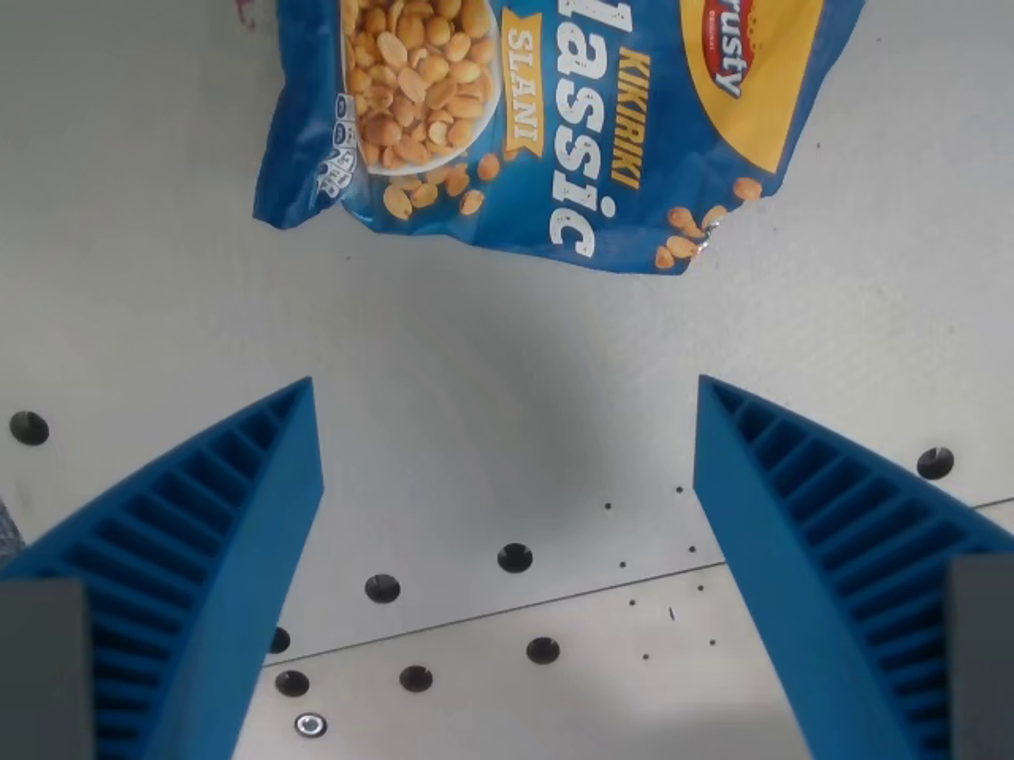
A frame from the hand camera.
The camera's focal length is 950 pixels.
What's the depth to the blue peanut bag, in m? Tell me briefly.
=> Close to 0.384 metres.
